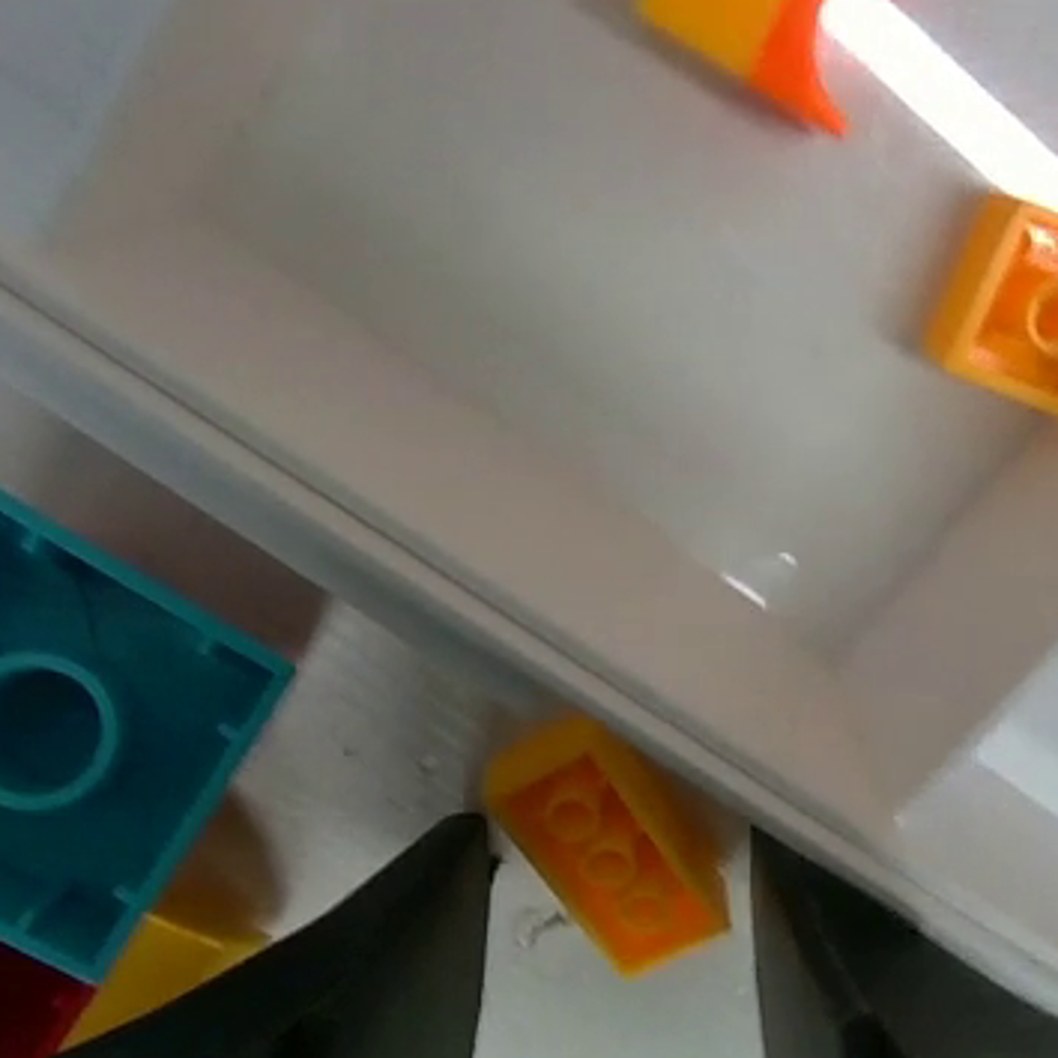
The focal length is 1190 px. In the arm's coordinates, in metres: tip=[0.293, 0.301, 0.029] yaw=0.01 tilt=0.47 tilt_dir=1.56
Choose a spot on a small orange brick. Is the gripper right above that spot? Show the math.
Small orange brick: pixel (599, 823)
Going straight down, the gripper lands at: (619, 833)
Error right in the image: about -0.002 m
Error up in the image: about 0.009 m
Image right, in the arm's axes = (cos(yaw), sin(yaw)) = (cos(0.01), sin(0.01)) = (1.000, 0.010)
Image up, in the arm's axes = (-sin(yaw), cos(yaw)) = (-0.010, 1.000)
Move = error right * image right + error up * image up = -0.002 * (1.000, 0.010) + 0.009 * (-0.010, 1.000) = (-0.002, 0.009) m
New position = tip + move = (0.293, 0.301) + (-0.002, 0.009) = (0.291, 0.310) m
Length of the move = sqrt((-0.002)^2 + 0.009^2) = 0.009 m
Lined up (within 0.02 m)? 0.009 < 0.02, so yes
